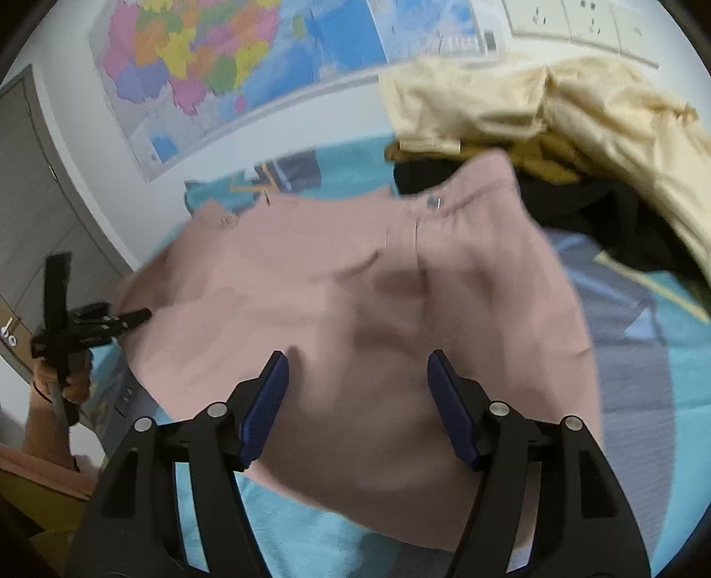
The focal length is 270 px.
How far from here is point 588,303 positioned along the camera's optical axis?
0.443 feet

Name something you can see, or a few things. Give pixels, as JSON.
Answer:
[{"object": "grey door", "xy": [35, 213]}]

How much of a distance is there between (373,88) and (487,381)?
378 millimetres

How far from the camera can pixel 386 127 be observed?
344 mm

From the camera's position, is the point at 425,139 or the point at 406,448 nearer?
the point at 406,448

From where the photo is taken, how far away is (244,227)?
0.900 ft

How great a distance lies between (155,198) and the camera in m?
0.655

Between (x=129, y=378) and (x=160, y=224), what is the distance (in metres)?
0.730

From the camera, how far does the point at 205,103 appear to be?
38.1 cm

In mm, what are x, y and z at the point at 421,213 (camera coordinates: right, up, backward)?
(48, 56, -190)

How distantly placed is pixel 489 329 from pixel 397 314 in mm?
51

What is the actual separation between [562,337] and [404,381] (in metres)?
0.078

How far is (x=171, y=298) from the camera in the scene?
10.26 inches

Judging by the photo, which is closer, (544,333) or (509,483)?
(509,483)

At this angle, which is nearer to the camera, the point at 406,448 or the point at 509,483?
the point at 509,483

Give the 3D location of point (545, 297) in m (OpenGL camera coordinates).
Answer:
(0.090, -0.003, -0.108)

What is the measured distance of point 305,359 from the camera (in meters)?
0.139

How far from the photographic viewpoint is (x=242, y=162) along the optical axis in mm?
477
